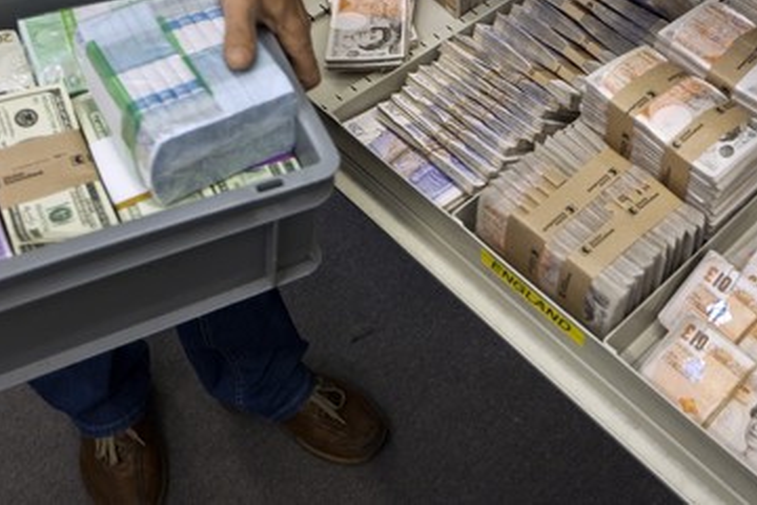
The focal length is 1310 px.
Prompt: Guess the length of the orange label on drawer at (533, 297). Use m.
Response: 0.09 m

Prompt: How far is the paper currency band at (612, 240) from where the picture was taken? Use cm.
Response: 91 cm

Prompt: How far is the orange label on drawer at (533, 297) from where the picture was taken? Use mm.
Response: 876 mm

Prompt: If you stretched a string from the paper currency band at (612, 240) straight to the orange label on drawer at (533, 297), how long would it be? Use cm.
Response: 7 cm

